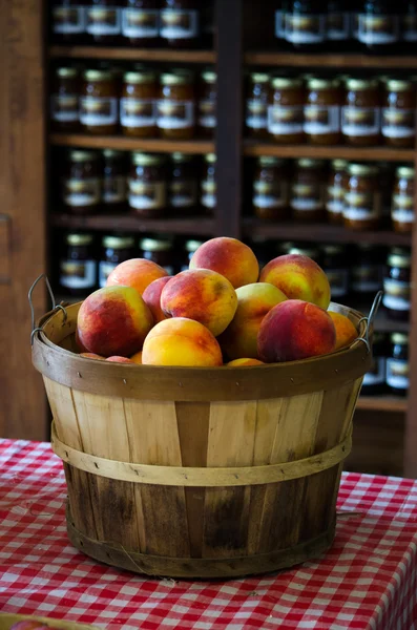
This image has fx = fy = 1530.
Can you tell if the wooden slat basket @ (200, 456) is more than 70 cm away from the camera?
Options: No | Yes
Yes
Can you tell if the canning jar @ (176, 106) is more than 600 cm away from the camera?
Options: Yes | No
No
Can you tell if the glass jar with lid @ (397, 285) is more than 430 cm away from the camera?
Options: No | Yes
No
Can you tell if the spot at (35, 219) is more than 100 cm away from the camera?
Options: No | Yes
Yes
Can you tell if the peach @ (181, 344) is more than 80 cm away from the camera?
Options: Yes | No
Yes
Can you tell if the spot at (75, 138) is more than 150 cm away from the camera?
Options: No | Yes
Yes
